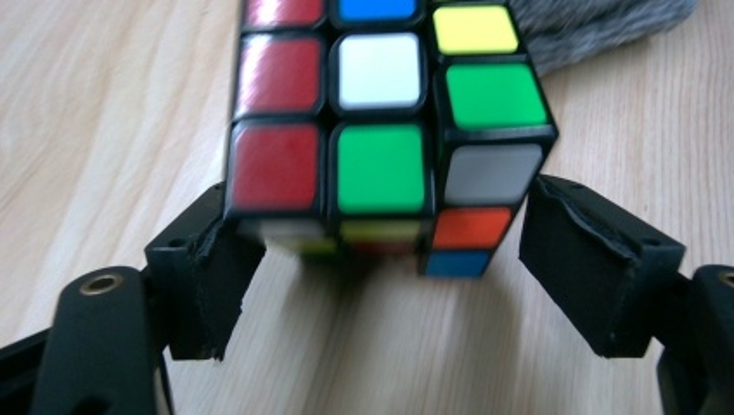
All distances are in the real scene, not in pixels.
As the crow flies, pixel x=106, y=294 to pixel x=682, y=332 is 96 mm.
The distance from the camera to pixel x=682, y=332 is 62 mm.
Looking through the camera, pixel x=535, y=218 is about 88 mm away.
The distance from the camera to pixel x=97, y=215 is 125 mm.
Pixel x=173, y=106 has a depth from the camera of 141 mm.
